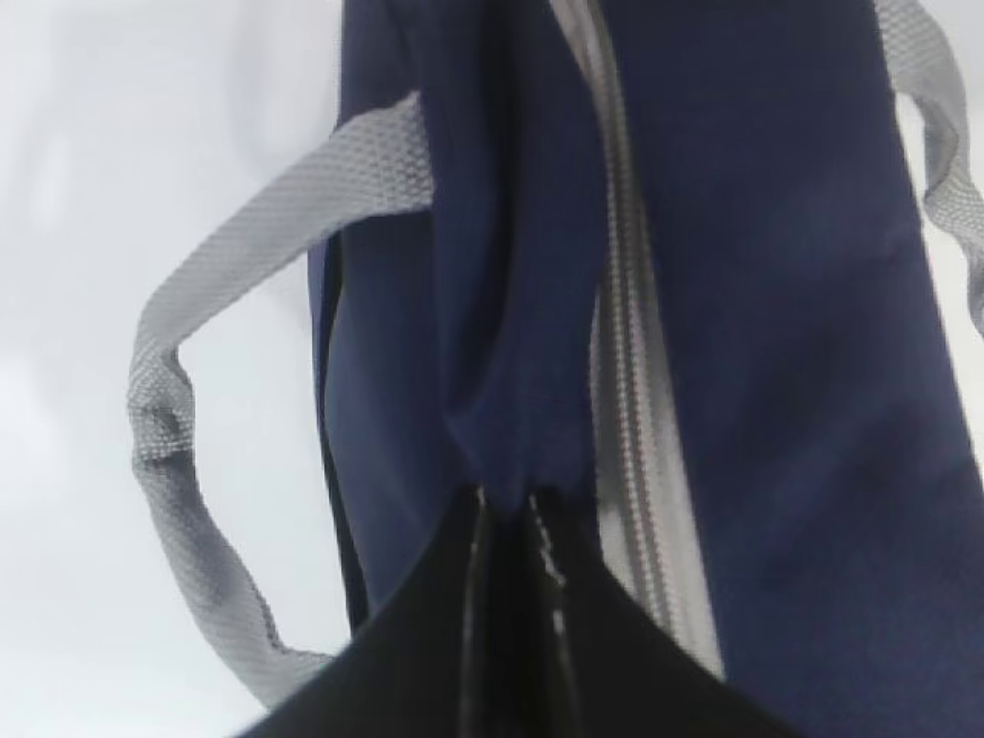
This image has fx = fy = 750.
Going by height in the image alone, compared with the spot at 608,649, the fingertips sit higher.
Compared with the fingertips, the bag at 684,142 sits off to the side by 3.7 centimetres to the right.
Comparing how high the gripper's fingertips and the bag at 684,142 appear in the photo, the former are lower.
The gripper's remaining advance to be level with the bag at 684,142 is 6.4 centimetres.
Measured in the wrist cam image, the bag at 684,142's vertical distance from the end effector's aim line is 5.8 centimetres up.
